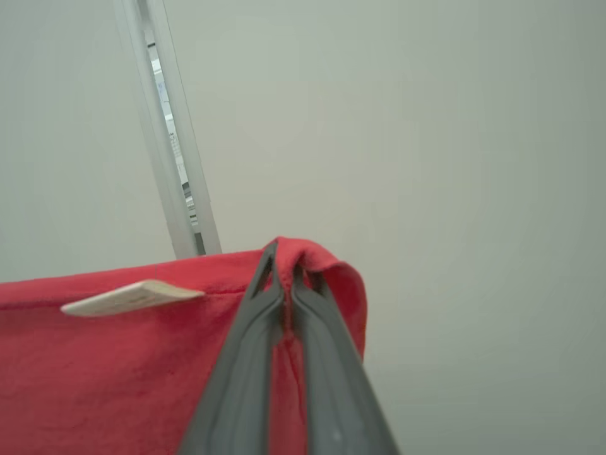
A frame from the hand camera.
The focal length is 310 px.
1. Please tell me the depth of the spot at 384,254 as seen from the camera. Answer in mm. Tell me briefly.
Along the camera's viewing axis, the spot at 384,254 is 506 mm out.
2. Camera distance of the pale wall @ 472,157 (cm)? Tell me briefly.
The distance between the lens and the pale wall @ 472,157 is 48.9 cm.
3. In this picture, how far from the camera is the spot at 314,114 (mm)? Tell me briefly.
The z-distance from the camera to the spot at 314,114 is 497 mm.
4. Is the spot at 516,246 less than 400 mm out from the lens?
no
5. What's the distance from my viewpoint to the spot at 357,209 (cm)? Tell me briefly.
The distance between the lens and the spot at 357,209 is 50.4 cm.
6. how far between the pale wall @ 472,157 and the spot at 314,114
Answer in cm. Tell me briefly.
The spot at 314,114 lies at a distance from the pale wall @ 472,157 of about 24.8 cm.
